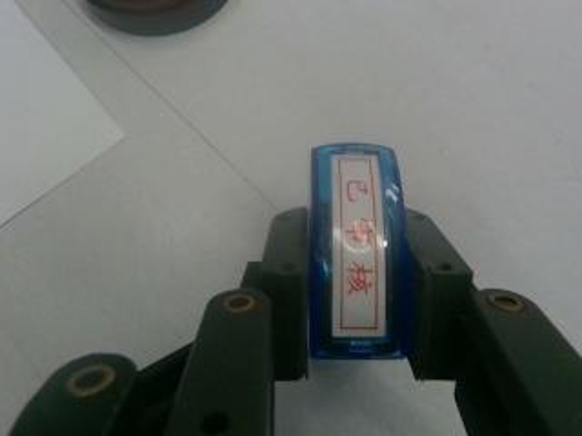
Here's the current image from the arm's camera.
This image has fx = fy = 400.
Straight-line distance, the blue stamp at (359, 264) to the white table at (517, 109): 111 mm.
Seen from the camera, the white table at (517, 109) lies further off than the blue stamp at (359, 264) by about 63 mm.
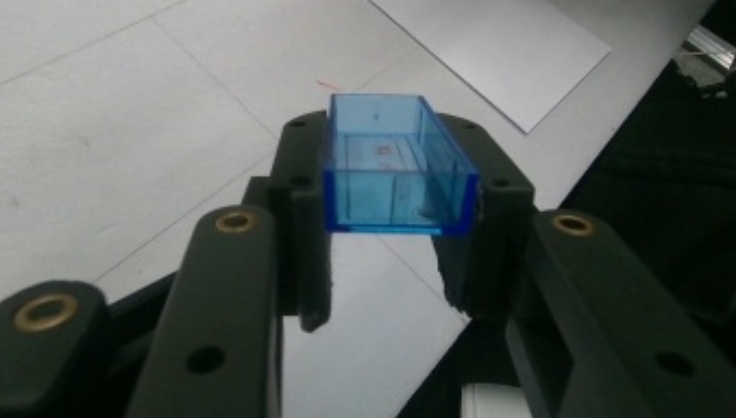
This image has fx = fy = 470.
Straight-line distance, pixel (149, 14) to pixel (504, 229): 206 mm.
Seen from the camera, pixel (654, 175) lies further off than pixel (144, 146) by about 75 mm.
